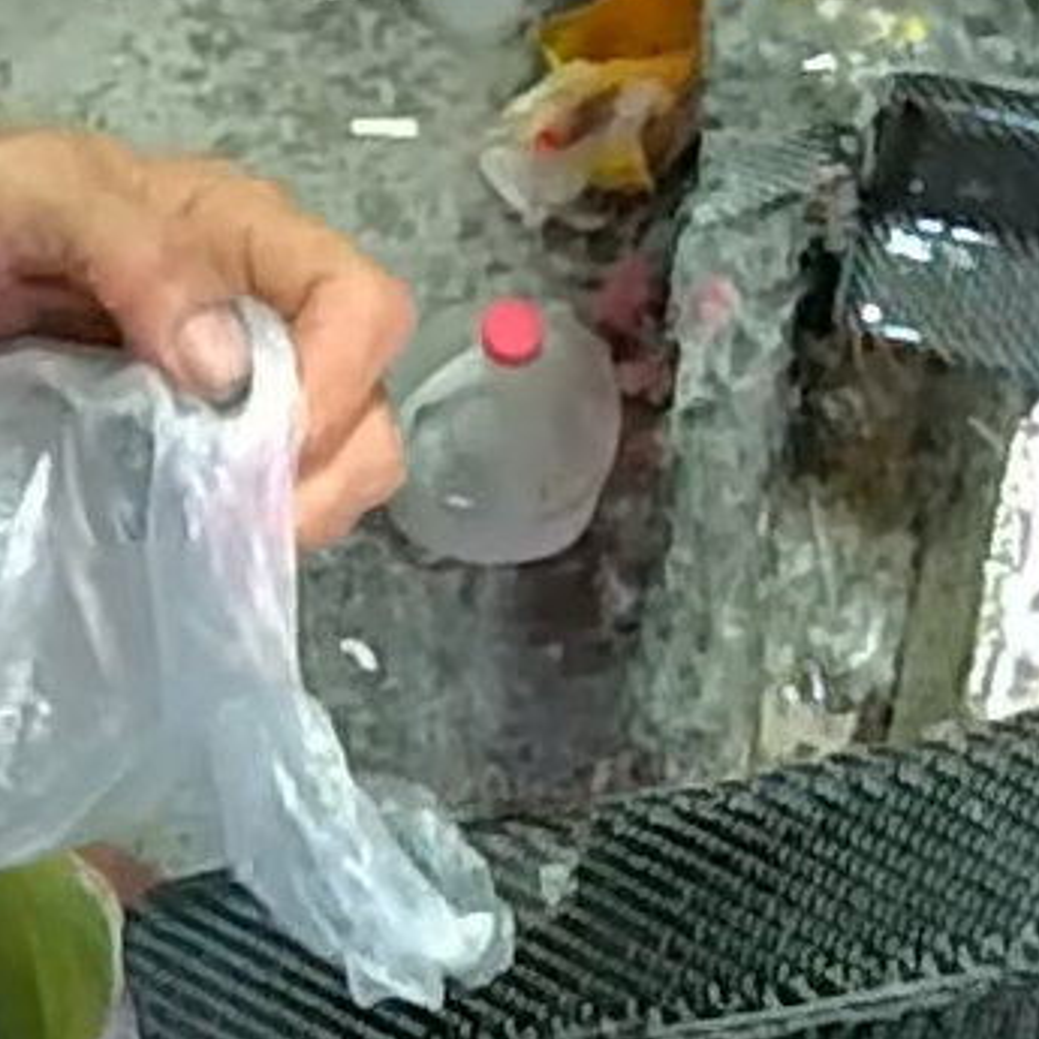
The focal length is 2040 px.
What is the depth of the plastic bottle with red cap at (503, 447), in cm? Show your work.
Endpoints: (505, 296), (503, 566)
Physical size ≈ 18.7 cm
Size in the image = √((505 - 503)² + (566 - 296)²) = 270 px
Depth = focal length · physical size / size in the image = 2040 · 18.7 / 270 = 141.3 cm
